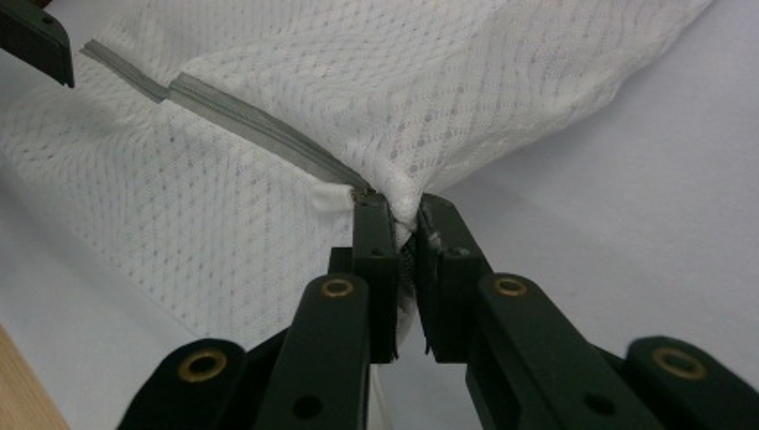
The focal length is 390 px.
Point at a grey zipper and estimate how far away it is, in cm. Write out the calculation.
Pixel: (238, 117)
Opposite edges: (224, 127), (238, 100)
Size in the image = sqrt((238 - 224)^2 + (127 - 100)^2) = 30 px
Physical size: about 1.2 cm
Distance = focal length * physical size / size in the image = 390 * 1.2 / 30 = 15.6 cm
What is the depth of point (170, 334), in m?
0.165
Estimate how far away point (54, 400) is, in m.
0.166
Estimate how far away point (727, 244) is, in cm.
13.2
